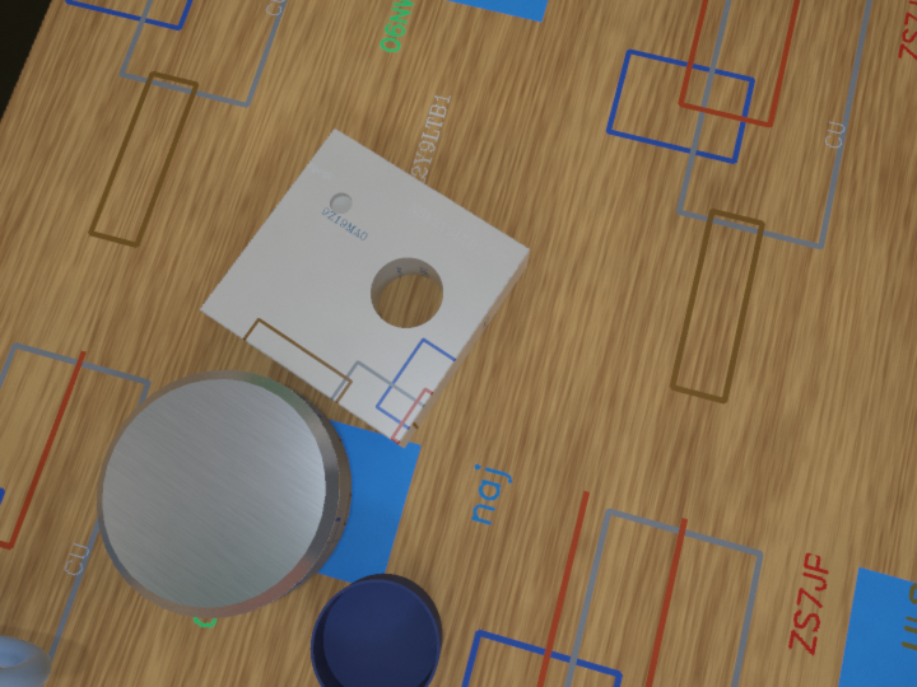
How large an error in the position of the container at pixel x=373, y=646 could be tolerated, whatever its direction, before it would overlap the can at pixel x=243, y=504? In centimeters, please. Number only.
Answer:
1.1
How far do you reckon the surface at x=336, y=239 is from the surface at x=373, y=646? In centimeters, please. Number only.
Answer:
15.1
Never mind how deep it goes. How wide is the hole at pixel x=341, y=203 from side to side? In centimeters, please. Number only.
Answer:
0.9
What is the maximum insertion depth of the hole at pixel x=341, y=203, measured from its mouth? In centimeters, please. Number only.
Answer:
0.3
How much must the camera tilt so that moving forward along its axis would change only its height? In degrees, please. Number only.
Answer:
11
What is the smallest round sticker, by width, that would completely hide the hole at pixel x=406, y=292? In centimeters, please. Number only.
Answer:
2.7
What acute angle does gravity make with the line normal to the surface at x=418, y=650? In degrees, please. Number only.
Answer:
0
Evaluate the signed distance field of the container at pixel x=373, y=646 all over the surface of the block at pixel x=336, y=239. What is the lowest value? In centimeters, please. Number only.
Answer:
4.7
